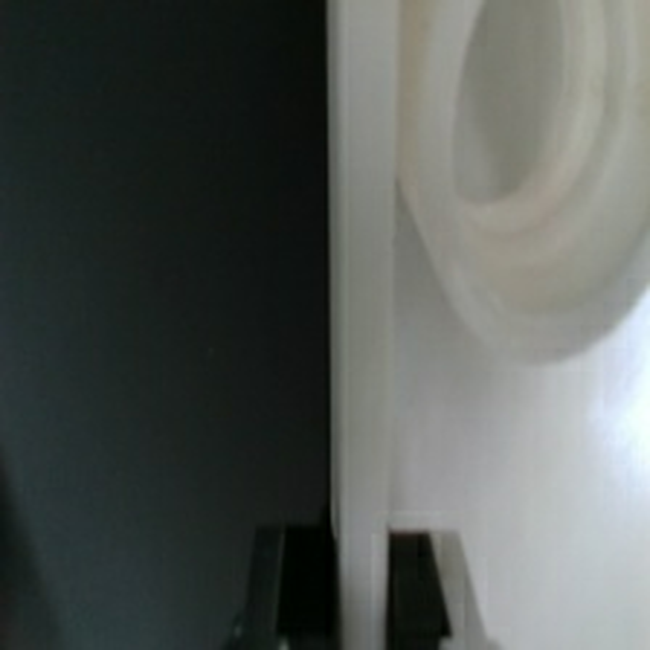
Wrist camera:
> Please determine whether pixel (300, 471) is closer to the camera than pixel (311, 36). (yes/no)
No.
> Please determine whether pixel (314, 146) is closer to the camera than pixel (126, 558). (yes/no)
Yes.
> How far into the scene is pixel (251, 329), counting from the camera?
It's about 106 mm away.
